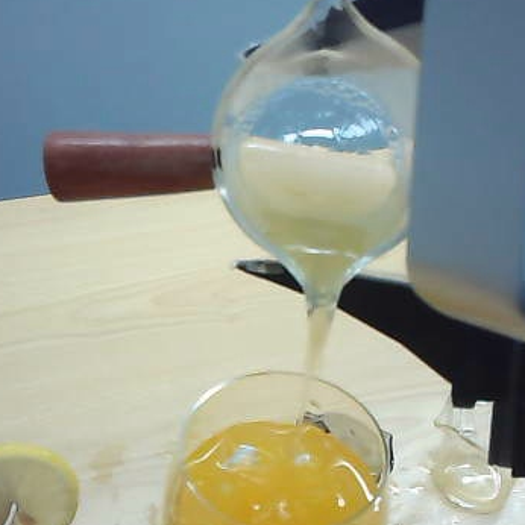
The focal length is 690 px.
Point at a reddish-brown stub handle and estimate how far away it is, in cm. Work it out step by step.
Pixel: (88, 166)
Endpoints: (44, 165), (211, 165)
Apparent span = 211 - 44 = 167 px
Physical span ~ 4.4 cm
Distance = focal length * physical span / apparent span = 690 * 4.4 / 167 = 18.2 cm
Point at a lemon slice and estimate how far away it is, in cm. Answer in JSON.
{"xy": [22, 474], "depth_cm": 31.0}
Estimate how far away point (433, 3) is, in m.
0.11
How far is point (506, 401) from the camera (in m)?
0.19
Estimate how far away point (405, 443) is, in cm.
47.1
